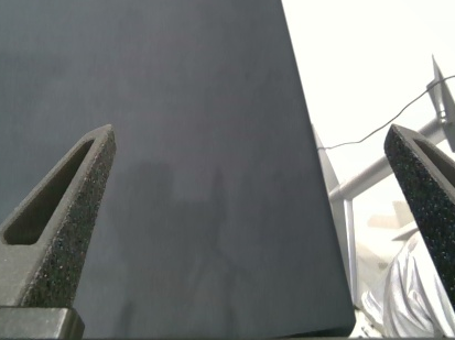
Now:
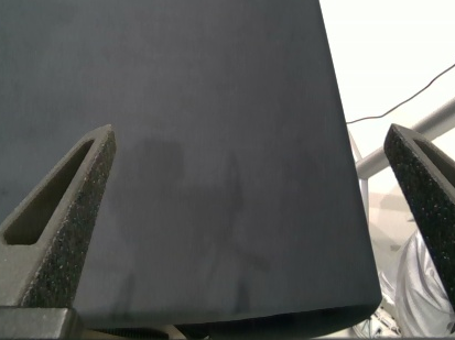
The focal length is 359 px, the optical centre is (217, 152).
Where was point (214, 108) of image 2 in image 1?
[197, 148]
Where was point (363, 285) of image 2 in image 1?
[338, 309]
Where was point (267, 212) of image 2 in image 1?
[248, 245]
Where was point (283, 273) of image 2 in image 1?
[264, 301]
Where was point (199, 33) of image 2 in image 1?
[183, 78]
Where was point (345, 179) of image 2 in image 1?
[320, 210]
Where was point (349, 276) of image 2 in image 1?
[326, 302]
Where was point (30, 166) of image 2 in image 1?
hidden
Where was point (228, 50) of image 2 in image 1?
[209, 93]
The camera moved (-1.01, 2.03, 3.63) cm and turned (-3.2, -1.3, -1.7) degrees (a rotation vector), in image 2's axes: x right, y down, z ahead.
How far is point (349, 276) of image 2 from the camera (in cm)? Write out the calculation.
Same point in image 1: (326, 302)
Lens distortion: small
Without the rotation = (326, 302) rotated by (3.2, 1.3, 1.7) degrees = (328, 283)
Disparity in x = 328 − 349 = -21 px
Pixels from centre = 328 − 217 = 111 px
Depth = (focal length × move right − pixels from centre × move ahead) / disparity = (359 × (-1.01) − 111 × 3.63) / (-21) = (-362.59 − 402.93) / (-21) = -765.52 / (-21) = 36.5 cm
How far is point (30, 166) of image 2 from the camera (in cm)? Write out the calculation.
Same point in image 1: hidden, so can't triangulate
Depth by eye ≈ 33.8 cm
